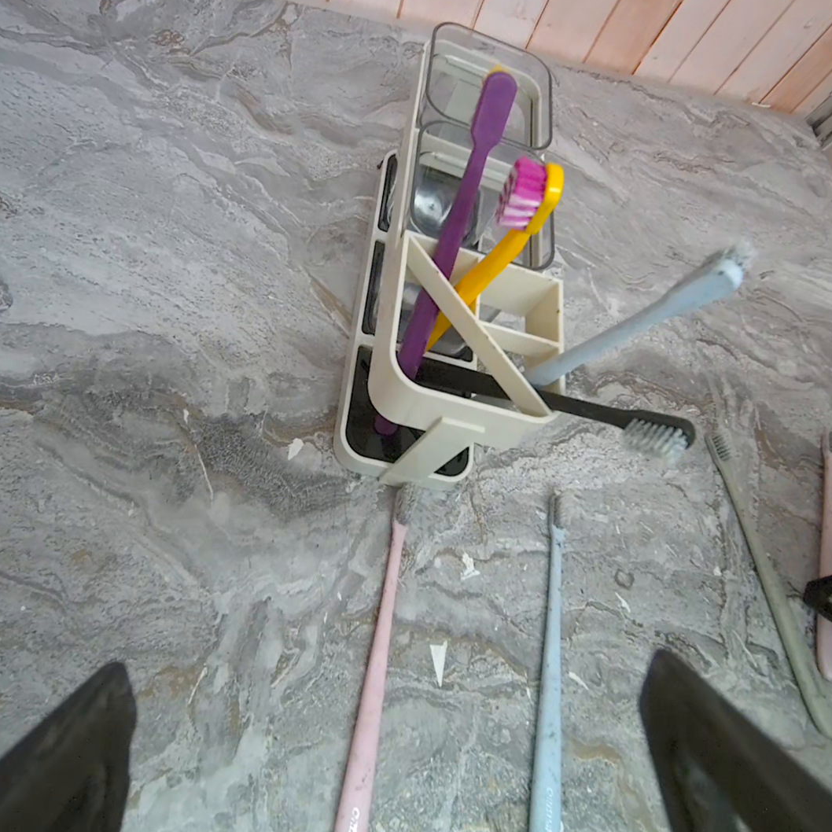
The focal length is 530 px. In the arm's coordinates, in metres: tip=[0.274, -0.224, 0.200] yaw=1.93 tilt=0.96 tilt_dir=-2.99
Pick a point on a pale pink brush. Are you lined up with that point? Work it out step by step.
Pale pink brush: at (381, 631)
Where the gripper would land if lowered vertically: (278, 663)
Offset right in the picture ≈ 0.050 m
Offset up in the picture ≈ 0.013 m
Picture right, in the arm's axes = (cos(yaw), sin(yaw)) = (cos(1.93), sin(1.93)) = (-0.352, 0.936)
Picture up, in the arm's axes = (-sin(yaw), cos(yaw)) = (-0.936, -0.352)
Move = offset right × picture right + offset up × picture up = 0.050 × (-0.352, 0.936) + 0.013 × (-0.936, -0.352) = (-0.030, 0.042) m
New position = tip + move = (0.274, -0.224) + (-0.030, 0.042) = (0.244, -0.182) m
Distance to move = √((-0.030)² + 0.042²) = 0.052 m
Lined up (within 0.02 m)? 0.052 ≥ 0.02, so no
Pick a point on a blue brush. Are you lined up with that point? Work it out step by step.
Blue brush: at (549, 631)
Where the gripper would land if lowered vertically: (278, 663)
Offset right in the picture ≈ 0.147 m
Offset up in the picture ≈ 0.014 m
Picture right, in the arm's axes = (cos(yaw), sin(yaw)) = (cos(1.93), sin(1.93)) = (-0.352, 0.936)
Picture up, in the arm's axes = (-sin(yaw), cos(yaw)) = (-0.936, -0.352)
Move = offset right × picture right + offset up × picture up = 0.147 × (-0.352, 0.936) + 0.014 × (-0.936, -0.352) = (-0.065, 0.133) m
New position = tip + move = (0.274, -0.224) + (-0.065, 0.133) = (0.209, -0.091) m
Distance to move = √((-0.065)² + 0.133²) = 0.148 m
Lined up (within 0.02 m)? 0.148 ≥ 0.02, so no
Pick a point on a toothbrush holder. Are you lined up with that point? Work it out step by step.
Toothbrush holder: at (462, 418)
Where the gripper would land if lowered vertically: (278, 663)
Offset right in the picture ≈ 0.057 m
Offset up in the picture ≈ 0.086 m
Picture right, in the arm's axes = (cos(yaw), sin(yaw)) = (cos(1.93), sin(1.93)) = (-0.352, 0.936)
Picture up, in the arm's axes = (-sin(yaw), cos(yaw)) = (-0.936, -0.352)
Move = offset right × picture right + offset up × picture up = 0.057 × (-0.352, 0.936) + 0.086 × (-0.936, -0.352) = (-0.101, 0.023) m
New position = tip + move = (0.274, -0.224) + (-0.101, 0.023) = (0.173, -0.201) m
Distance to move = √((-0.101)² + 0.023²) = 0.104 m
Lined up (within 0.02 m)? 0.104 ≥ 0.02, so no
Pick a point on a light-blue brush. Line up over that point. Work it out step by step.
Light-blue brush: at (683, 298)
Where the gripper would land if lowered vertically: (278, 663)
Offset right in the picture ≈ 0.098 m
Offset up in the picture ≈ 0.098 m
Picture right, in the arm's axes = (cos(yaw), sin(yaw)) = (cos(1.93), sin(1.93)) = (-0.352, 0.936)
Picture up, in the arm's axes = (-sin(yaw), cos(yaw)) = (-0.936, -0.352)
Move = offset right × picture right + offset up × picture up = 0.098 × (-0.352, 0.936) + 0.098 × (-0.936, -0.352) = (-0.126, 0.057) m
New position = tip + move = (0.274, -0.224) + (-0.126, 0.057) = (0.148, -0.167) m
Distance to move = √((-0.126)² + 0.057²) = 0.138 m
Lined up to begin with (within 0.02 m)? 0.138 ≥ 0.02, so no
